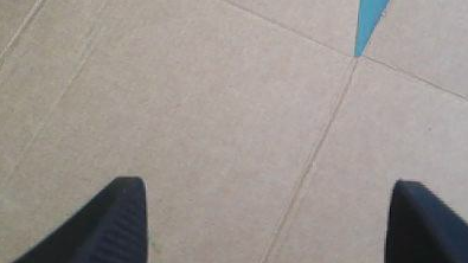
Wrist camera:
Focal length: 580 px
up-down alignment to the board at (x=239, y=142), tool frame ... down by 0.077 m
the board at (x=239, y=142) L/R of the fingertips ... left
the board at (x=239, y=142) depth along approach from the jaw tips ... 0.177 m
